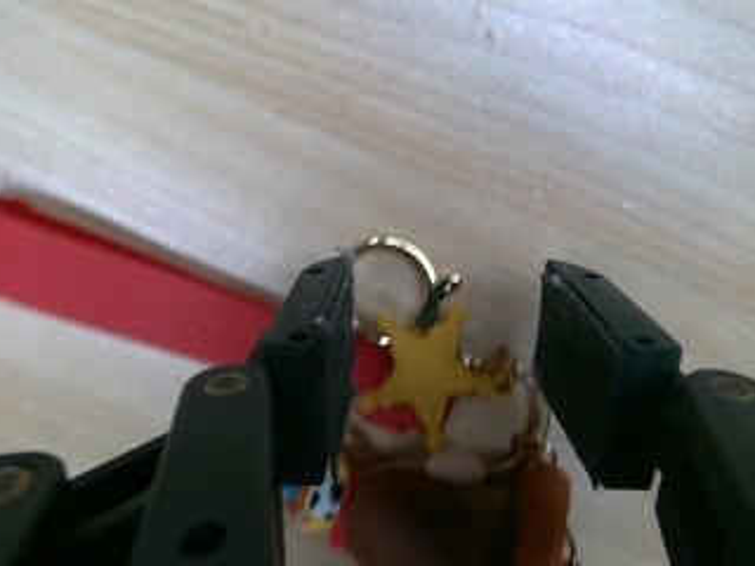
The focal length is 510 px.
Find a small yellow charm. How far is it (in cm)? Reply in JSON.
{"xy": [428, 378], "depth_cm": 11.9}
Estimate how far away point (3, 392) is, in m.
0.117
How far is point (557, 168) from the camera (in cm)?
11.2
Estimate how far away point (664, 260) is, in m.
0.117
